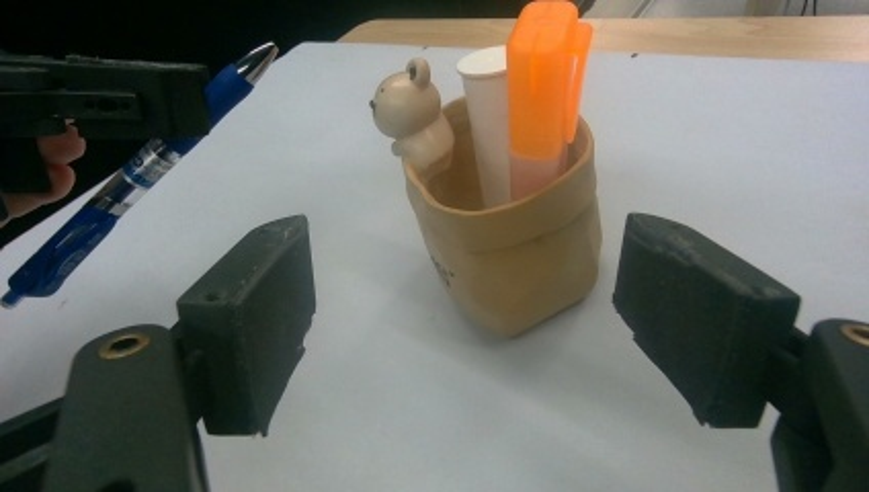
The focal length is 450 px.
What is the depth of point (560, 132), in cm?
12.8
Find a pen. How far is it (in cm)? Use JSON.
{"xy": [37, 279], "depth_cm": 17.5}
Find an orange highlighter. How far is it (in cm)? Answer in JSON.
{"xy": [550, 37], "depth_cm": 10.9}
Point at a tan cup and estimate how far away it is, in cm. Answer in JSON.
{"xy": [515, 251], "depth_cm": 15.2}
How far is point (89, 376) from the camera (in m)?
0.059
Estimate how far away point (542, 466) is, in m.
0.156
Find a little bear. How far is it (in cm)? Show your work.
Pixel: (410, 121)
Edges: (394, 74), (430, 174)
Size in the image = √((430 - 394)² + (174 - 74)²) = 106 px
Real size ≈ 3.8 cm
Depth = focal length · real size / size in the image = 450 · 3.8 / 106 = 16.1 cm
